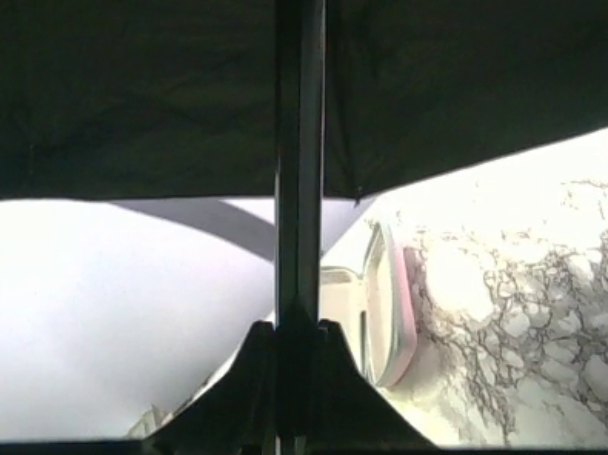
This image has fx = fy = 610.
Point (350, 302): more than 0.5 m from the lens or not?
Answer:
Yes.
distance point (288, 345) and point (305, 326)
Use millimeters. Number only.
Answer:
6
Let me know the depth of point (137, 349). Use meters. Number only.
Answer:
0.77
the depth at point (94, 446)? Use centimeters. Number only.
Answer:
3
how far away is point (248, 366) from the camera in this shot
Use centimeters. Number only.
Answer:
11
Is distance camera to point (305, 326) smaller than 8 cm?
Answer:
No.
